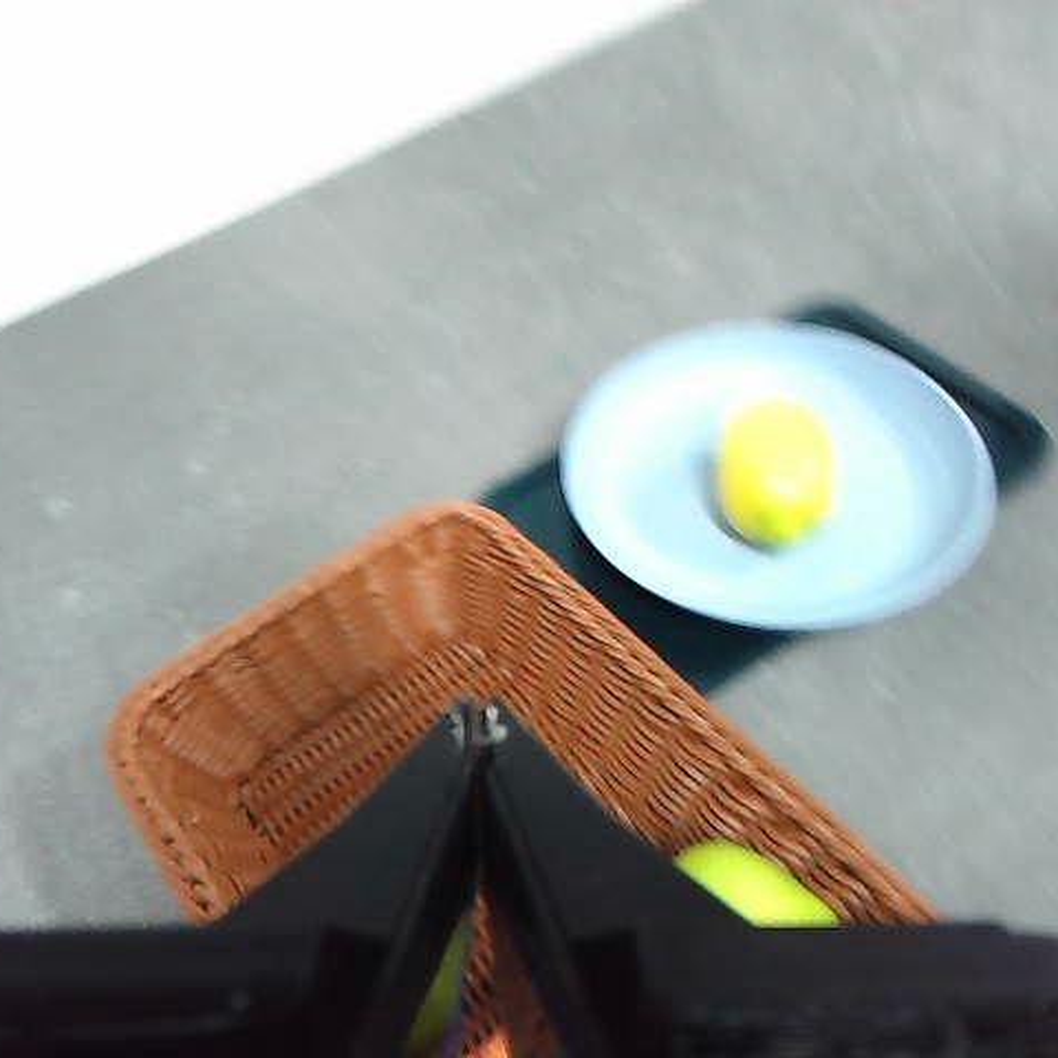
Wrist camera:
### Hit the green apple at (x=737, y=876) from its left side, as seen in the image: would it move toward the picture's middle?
no

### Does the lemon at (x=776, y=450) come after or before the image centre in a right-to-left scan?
before

